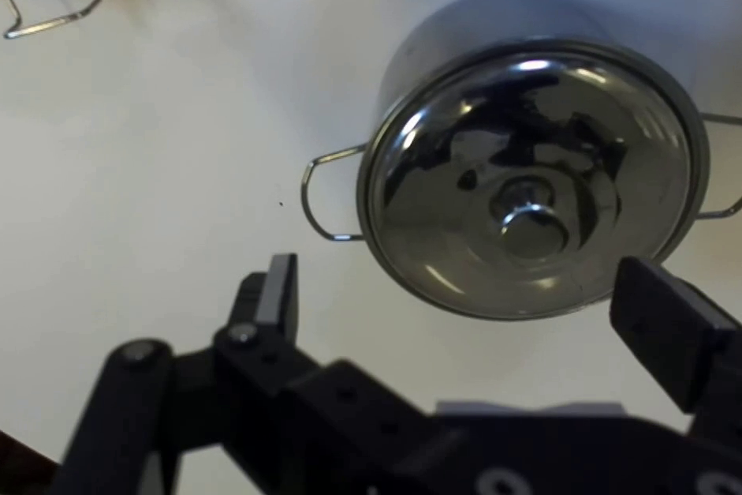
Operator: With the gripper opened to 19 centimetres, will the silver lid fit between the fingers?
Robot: yes
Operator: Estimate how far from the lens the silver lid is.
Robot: approximately 16.7 centimetres
